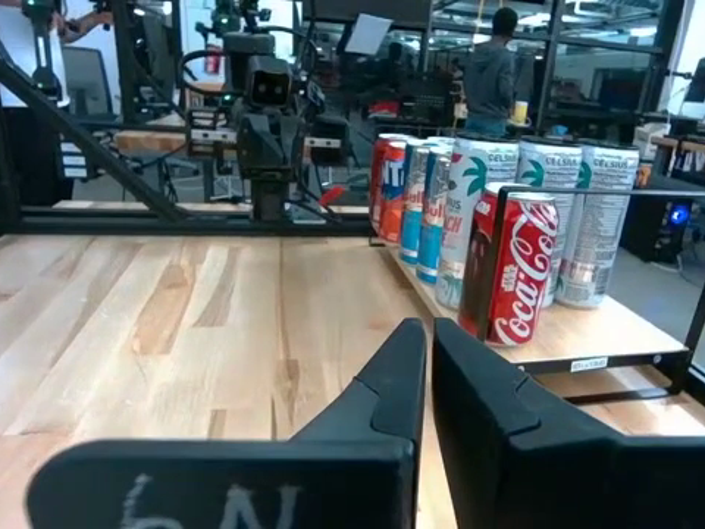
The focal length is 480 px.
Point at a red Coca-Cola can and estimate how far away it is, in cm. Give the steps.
Position in the image: (517, 281)
Opposite edges: (500, 345), (523, 192)
Size in the image = sqrt((523 - 500)^2 + (345 - 192)^2) = 155 px
Real size ≈ 12.1 cm
Distance = focal length * real size / size in the image = 480 * 12.1 / 155 = 37.5 cm
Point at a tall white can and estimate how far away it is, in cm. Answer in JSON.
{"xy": [550, 156], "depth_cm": 39.6}
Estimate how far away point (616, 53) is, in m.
4.134
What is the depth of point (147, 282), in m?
0.553
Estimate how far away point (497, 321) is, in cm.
37.1
